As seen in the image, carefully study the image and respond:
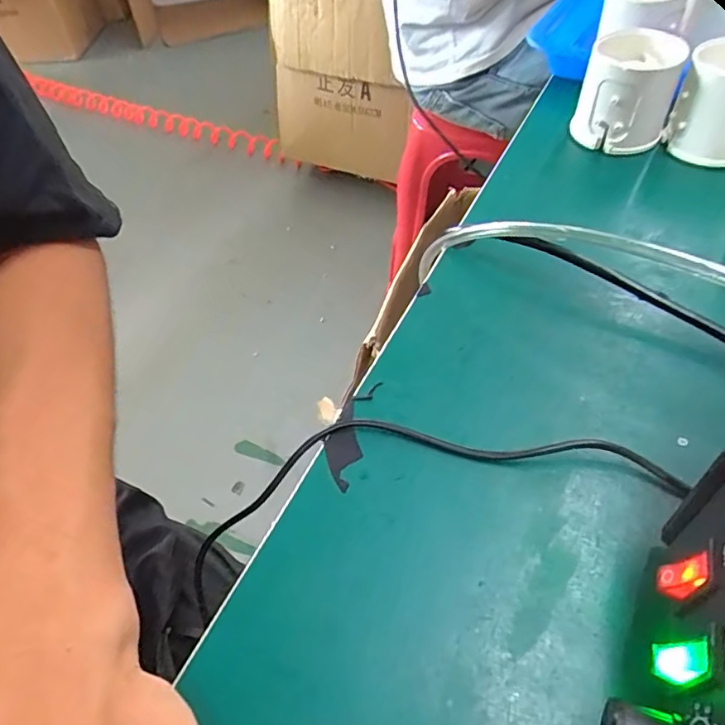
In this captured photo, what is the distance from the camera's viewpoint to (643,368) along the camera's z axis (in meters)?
0.250

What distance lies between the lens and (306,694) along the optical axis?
17.9 centimetres

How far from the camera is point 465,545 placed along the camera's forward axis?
0.677 ft

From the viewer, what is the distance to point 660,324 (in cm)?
26.6

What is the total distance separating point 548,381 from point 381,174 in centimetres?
125.2

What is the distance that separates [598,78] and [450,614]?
32.0 centimetres

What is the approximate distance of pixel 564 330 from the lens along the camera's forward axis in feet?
0.898

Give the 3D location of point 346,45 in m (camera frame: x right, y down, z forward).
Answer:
(-0.035, -0.696, 1.230)

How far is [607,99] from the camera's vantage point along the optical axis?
1.092ft

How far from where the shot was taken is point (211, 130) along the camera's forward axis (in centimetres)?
174.6

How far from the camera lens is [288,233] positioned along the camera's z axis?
1493 millimetres

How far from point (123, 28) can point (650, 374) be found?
2524mm

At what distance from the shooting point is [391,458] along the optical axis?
0.232 m

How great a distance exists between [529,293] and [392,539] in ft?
0.477

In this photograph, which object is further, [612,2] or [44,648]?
[612,2]

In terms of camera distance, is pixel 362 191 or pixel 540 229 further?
pixel 362 191

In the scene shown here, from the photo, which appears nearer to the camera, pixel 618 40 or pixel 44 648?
pixel 44 648

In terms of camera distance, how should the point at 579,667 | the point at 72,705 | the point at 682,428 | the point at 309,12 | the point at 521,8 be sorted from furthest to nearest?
the point at 309,12
the point at 521,8
the point at 682,428
the point at 579,667
the point at 72,705

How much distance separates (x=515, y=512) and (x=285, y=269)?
1.315 meters

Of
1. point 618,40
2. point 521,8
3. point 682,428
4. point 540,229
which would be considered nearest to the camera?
point 682,428

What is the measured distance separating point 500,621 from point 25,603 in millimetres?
153

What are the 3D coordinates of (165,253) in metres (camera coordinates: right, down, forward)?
(-0.514, -0.285, 1.468)

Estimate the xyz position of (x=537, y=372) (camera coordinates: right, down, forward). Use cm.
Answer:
(8.0, 0.5, 25.7)
